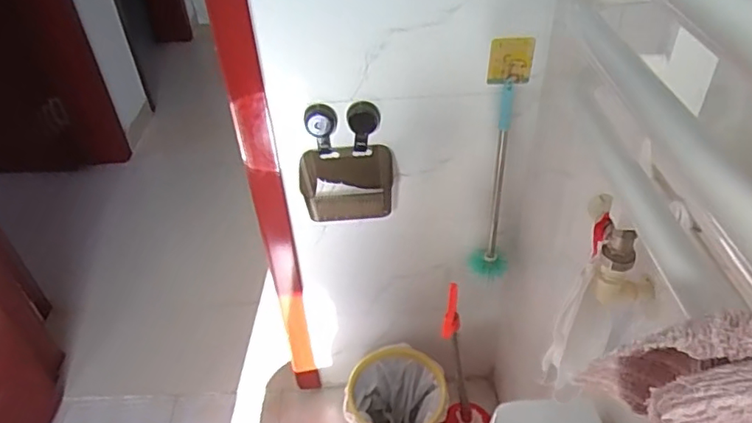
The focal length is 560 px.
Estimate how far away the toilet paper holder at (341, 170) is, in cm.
105.7
